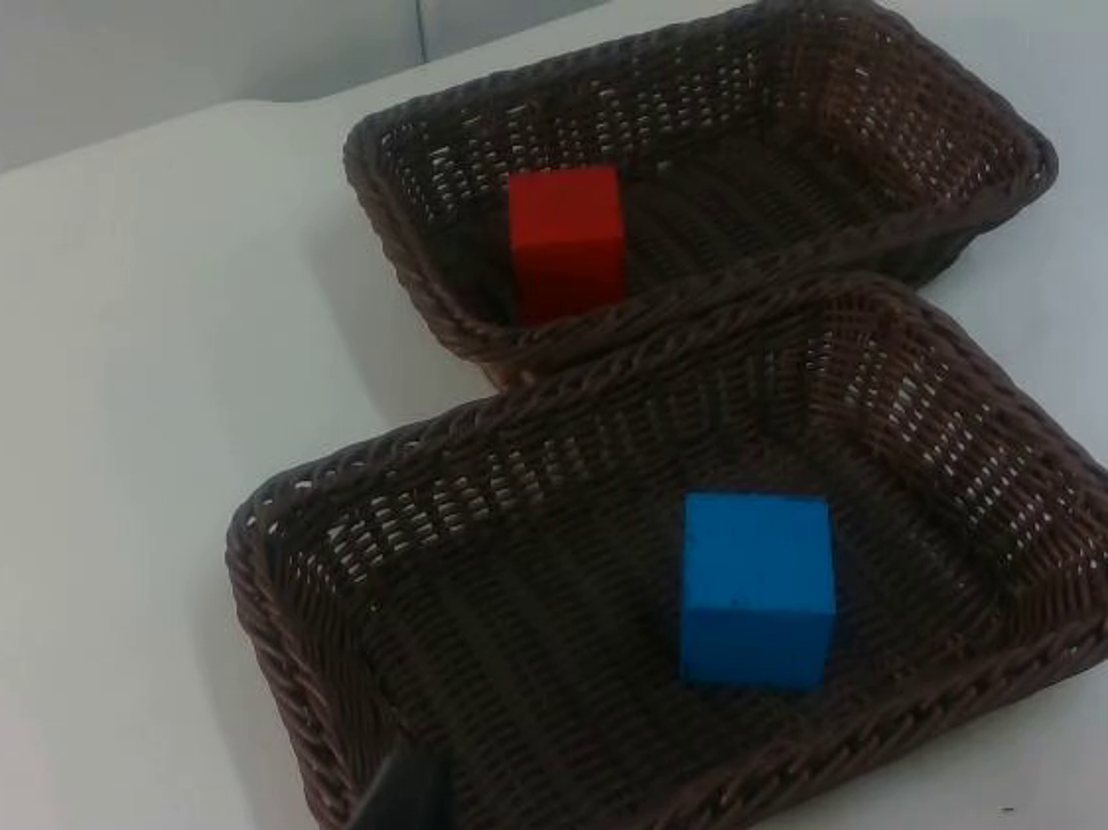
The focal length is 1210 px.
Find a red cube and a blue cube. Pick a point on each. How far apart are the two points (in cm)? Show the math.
Red cube: at (566, 237), depth ≈ 52.5 cm
Blue cube: at (754, 588), depth ≈ 40.6 cm
Offset in the image plane ≈ 15.3 cm
Depth offset = 52.5 - 40.6 = 11.9 cm
Straight-line distance = sqrt(offset in the image plane^2 + depth offset^2) = sqrt(15.3^2 + 11.9^2) = 19.4 cm
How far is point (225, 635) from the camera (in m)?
0.48
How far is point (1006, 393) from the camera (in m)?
0.45
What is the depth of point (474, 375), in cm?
56.7
